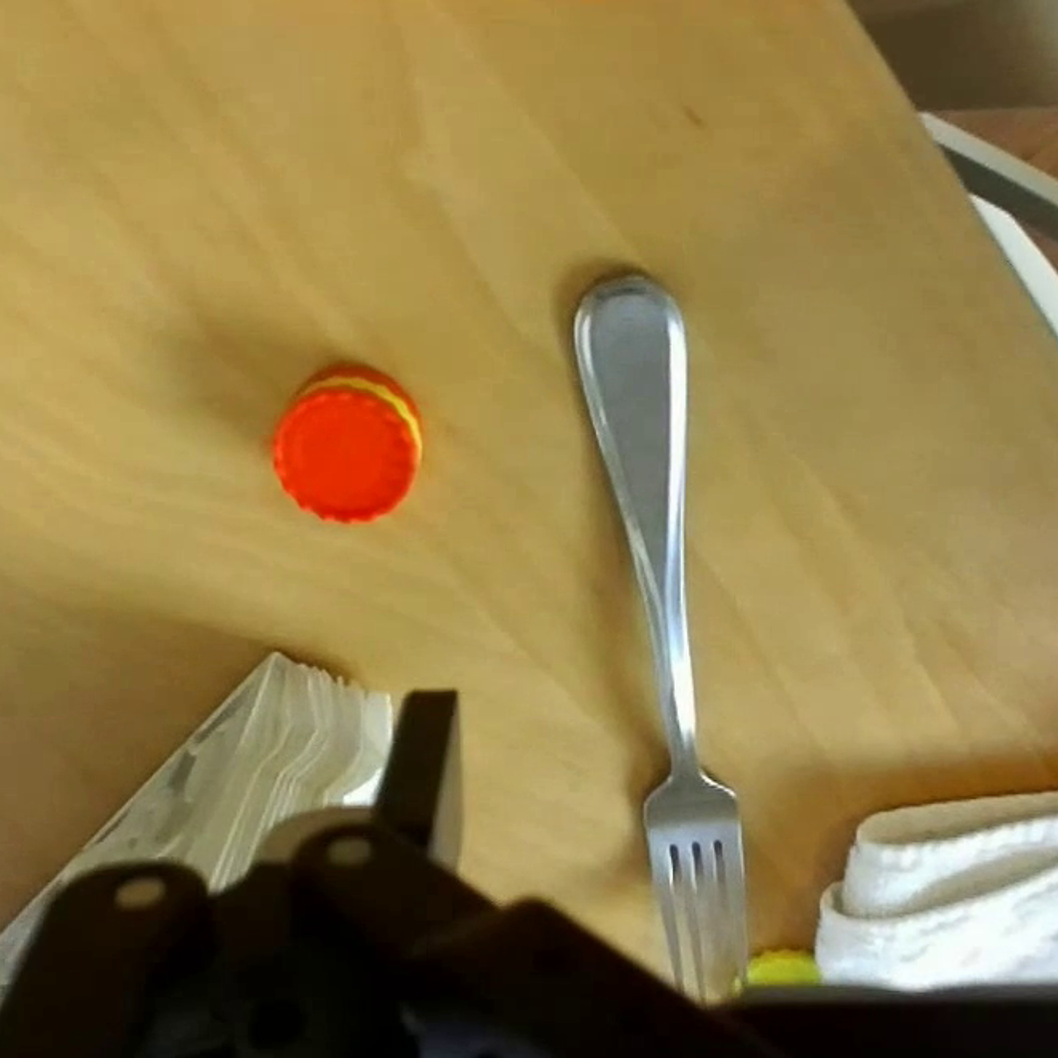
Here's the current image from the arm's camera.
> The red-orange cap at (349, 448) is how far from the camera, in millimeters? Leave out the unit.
260
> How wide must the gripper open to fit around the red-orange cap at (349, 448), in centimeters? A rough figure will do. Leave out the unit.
3
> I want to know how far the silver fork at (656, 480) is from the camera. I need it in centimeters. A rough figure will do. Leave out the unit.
27
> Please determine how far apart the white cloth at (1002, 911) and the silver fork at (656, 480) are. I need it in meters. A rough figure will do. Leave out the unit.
0.16
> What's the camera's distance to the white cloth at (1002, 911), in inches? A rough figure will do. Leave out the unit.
13
